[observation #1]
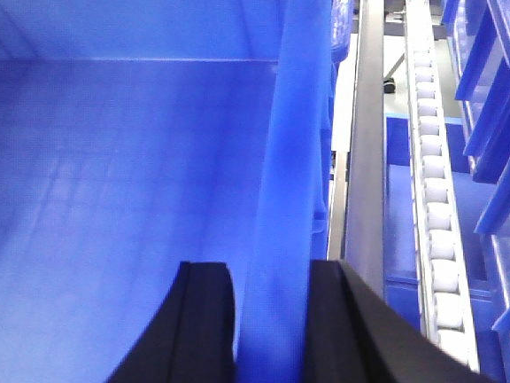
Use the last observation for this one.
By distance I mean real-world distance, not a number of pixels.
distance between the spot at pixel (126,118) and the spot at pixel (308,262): 27.0 cm
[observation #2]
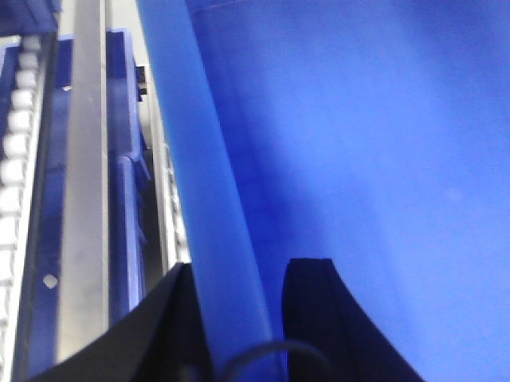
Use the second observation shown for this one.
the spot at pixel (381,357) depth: 6.9 cm
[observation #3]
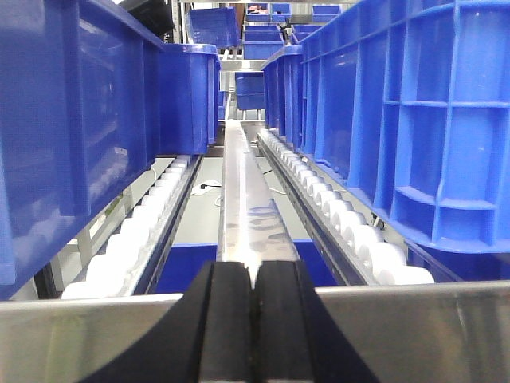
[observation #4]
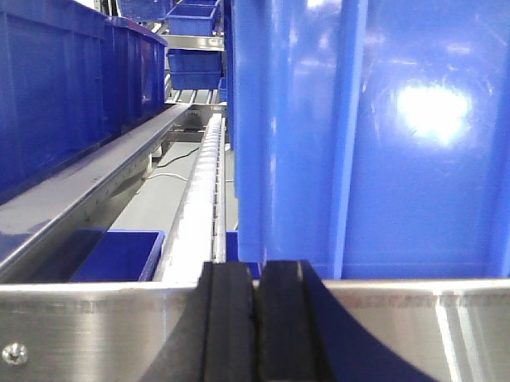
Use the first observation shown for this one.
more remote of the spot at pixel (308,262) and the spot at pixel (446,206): the spot at pixel (446,206)
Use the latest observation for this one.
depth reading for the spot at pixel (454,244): 20.0 cm
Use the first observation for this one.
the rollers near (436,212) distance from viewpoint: 48.1 cm
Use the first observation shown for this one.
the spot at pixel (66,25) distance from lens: 34.3 cm
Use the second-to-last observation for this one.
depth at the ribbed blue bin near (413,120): 24.8 cm
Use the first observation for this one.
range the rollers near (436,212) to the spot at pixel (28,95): 41.7 cm
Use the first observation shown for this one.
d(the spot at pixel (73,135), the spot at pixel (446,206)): 38.6 cm
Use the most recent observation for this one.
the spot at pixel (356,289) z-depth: 19.6 cm
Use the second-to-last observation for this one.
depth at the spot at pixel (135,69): 43.6 cm
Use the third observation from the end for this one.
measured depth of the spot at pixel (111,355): 6.8 cm
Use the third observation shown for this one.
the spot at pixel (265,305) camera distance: 8.2 cm
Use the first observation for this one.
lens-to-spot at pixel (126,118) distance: 34.3 cm
